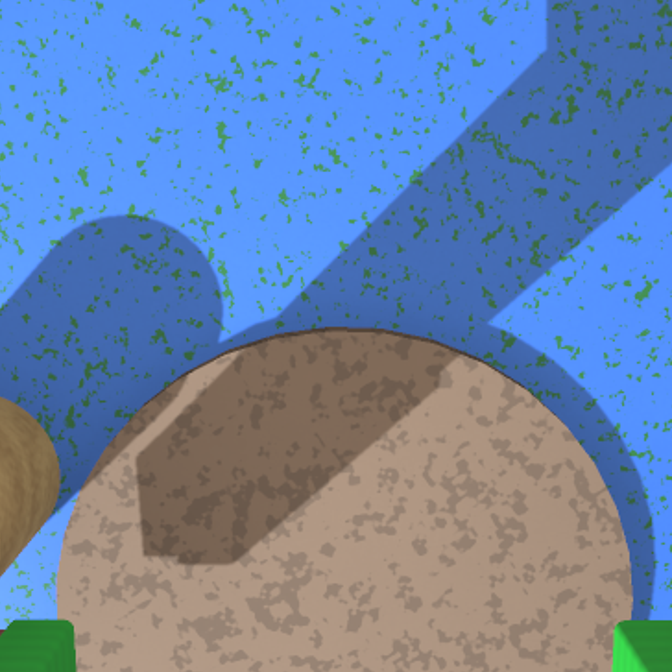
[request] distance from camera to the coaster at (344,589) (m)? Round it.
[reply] 0.14 m
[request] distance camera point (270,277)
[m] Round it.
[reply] 0.13 m
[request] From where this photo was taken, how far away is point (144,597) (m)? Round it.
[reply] 0.14 m
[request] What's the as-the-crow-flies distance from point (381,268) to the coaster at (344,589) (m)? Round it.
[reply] 0.06 m
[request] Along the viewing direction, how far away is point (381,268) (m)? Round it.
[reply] 0.13 m
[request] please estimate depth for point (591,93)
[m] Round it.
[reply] 0.13 m
